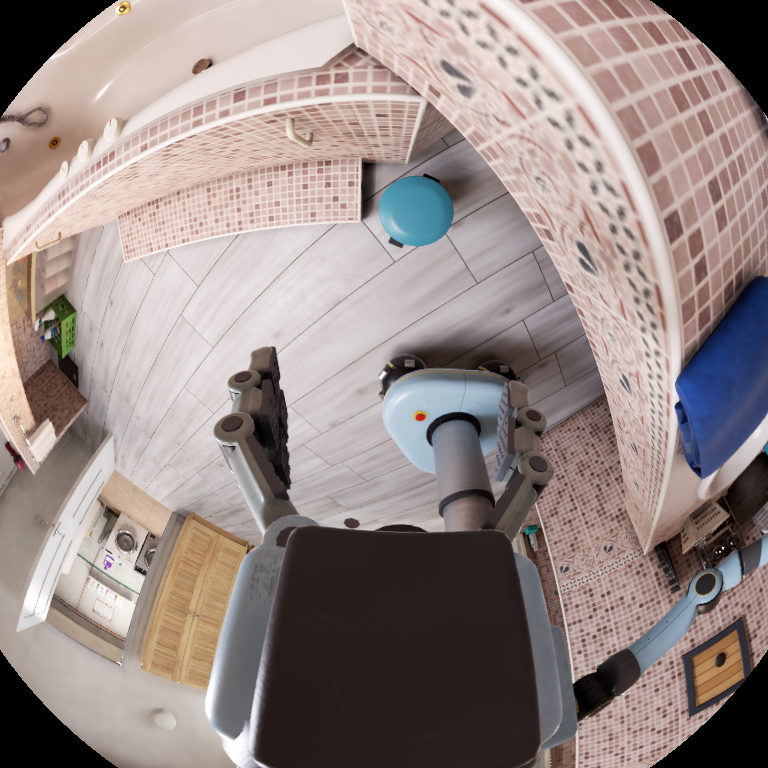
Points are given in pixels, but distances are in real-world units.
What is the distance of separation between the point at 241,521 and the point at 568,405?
106.57 inches

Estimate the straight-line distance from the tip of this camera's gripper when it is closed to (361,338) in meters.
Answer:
0.922

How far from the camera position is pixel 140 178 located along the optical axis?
312 millimetres

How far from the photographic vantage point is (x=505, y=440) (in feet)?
0.348

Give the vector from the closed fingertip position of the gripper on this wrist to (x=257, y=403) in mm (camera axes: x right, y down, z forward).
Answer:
(-50, 5, -52)

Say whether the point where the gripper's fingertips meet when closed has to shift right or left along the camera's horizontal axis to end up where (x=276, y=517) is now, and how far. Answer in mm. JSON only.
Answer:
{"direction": "left", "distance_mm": 32}

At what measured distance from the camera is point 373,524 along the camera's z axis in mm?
1954

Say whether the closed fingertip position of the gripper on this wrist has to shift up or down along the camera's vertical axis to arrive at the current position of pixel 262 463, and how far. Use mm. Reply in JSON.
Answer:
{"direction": "down", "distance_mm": 20}

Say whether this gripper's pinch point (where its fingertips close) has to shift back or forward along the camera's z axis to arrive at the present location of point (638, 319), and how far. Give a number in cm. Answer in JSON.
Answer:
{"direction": "forward", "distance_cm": 2.5}

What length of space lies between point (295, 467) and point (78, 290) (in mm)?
1749

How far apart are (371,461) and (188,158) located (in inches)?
57.76

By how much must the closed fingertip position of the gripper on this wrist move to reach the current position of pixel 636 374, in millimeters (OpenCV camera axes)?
(288, -13, 88)

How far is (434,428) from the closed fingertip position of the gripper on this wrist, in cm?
81.4

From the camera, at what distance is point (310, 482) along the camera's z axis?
1639 millimetres

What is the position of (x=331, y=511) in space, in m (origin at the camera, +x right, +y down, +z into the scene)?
(-0.377, 0.915, 1.857)

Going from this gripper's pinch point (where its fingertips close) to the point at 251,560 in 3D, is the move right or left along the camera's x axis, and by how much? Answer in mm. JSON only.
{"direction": "left", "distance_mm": 32}

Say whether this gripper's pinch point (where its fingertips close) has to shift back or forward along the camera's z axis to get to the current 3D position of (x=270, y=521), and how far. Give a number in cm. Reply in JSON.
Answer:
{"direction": "back", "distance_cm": 8.4}

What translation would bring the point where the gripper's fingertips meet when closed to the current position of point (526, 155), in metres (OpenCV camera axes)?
(0.113, -0.191, 0.011)

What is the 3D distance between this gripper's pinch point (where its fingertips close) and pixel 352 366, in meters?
0.988

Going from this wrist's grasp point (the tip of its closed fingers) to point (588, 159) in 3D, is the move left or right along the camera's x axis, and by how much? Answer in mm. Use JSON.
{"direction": "right", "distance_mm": 118}
